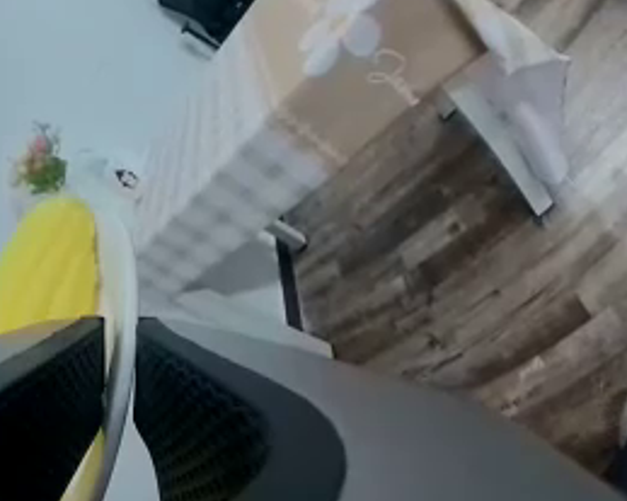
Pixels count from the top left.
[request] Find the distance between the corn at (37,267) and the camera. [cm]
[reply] 10.7 cm
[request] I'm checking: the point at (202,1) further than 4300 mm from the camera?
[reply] No
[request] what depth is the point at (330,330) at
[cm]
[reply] 133.6 cm
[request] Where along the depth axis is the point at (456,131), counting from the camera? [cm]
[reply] 126.9 cm
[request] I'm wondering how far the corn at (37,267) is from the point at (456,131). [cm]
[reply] 135.1 cm
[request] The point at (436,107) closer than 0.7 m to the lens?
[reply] No
